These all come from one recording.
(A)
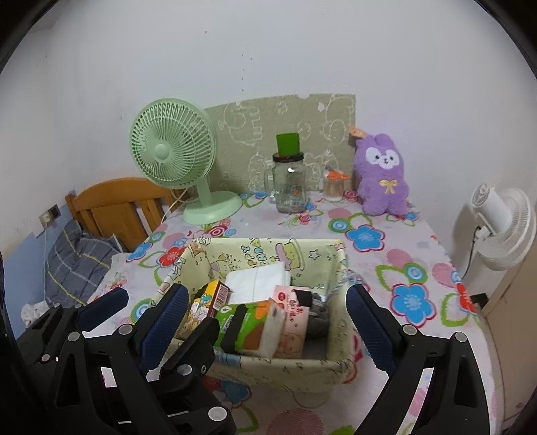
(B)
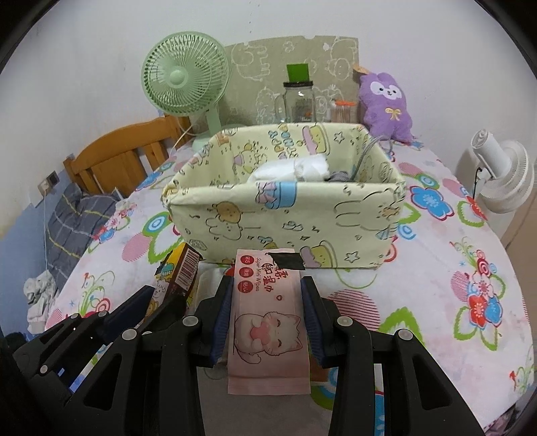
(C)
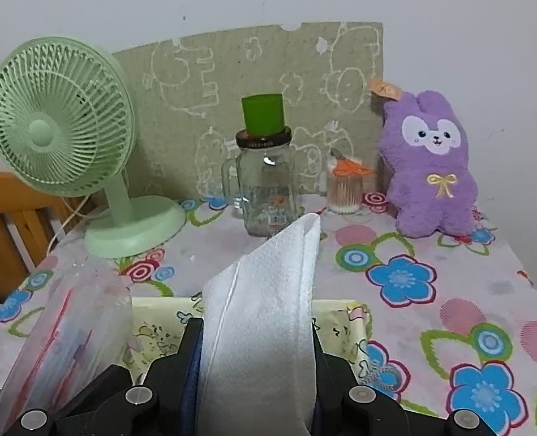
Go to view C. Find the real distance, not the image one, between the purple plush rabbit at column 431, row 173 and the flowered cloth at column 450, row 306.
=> 18.1 centimeters.
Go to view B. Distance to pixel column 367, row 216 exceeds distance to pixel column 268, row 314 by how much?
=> 3.7 centimeters.
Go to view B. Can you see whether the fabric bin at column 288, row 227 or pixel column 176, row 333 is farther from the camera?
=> The fabric bin at column 288, row 227.
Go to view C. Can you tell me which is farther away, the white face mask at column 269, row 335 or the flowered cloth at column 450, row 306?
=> The flowered cloth.
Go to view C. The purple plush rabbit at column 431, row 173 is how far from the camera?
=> 42.3 centimeters.
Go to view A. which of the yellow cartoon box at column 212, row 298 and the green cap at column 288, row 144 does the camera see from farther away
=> The green cap.
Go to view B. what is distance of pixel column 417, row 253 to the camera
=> 18.6 centimeters.
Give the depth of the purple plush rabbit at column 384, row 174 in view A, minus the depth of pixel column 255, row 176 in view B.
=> 19.0 centimeters.
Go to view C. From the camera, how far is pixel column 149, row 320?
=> 23.3 centimeters.
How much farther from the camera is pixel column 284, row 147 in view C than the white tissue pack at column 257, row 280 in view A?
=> 19.1 centimeters.
